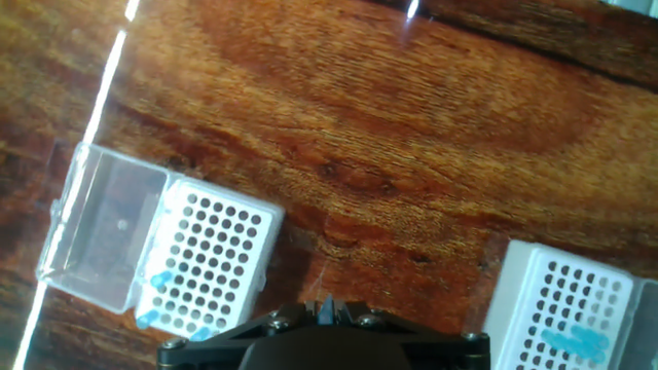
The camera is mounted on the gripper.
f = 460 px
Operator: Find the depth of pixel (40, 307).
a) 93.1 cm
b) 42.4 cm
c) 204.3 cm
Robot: b
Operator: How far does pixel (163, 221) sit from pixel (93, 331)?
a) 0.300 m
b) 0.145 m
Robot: b
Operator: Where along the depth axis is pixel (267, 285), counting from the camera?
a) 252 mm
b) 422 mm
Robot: b
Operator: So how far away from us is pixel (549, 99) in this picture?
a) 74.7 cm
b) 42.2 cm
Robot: b
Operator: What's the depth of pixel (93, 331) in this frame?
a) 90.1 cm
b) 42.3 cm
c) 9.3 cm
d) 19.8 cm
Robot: b
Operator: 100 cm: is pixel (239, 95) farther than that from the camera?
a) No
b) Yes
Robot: a
